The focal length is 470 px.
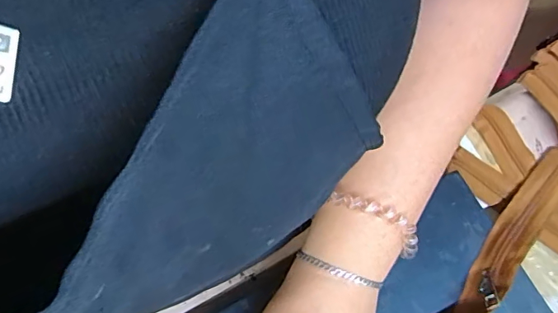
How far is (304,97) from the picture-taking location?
16.3 cm

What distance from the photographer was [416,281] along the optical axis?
1.062 feet

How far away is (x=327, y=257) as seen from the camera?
0.891 feet

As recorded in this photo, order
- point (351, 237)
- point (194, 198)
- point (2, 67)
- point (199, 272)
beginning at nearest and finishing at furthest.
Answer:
point (2, 67)
point (194, 198)
point (199, 272)
point (351, 237)

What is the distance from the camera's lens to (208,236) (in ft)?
0.609

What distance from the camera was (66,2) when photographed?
0.438ft

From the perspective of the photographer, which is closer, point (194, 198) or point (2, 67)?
point (2, 67)

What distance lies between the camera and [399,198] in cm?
27.2

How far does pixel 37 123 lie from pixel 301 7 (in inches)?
3.27

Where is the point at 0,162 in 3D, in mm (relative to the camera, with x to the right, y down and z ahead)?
(-79, 2, 137)

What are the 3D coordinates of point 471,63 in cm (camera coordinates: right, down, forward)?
(10.8, -5.1, 26.6)

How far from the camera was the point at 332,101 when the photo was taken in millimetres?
169

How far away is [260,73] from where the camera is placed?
0.152 m

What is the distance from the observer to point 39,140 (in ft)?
0.451

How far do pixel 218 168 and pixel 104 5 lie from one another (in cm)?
6.1

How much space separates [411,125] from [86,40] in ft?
0.608

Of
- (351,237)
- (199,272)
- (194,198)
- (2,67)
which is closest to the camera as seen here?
(2,67)

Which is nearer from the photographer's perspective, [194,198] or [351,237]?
[194,198]

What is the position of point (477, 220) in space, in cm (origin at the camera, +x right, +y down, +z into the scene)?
(14.8, 4.8, 33.8)

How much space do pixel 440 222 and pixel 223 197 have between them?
21.5 cm

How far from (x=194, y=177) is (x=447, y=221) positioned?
9.25 inches

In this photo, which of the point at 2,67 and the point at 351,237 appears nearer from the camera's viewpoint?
the point at 2,67

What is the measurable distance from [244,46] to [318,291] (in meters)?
0.169
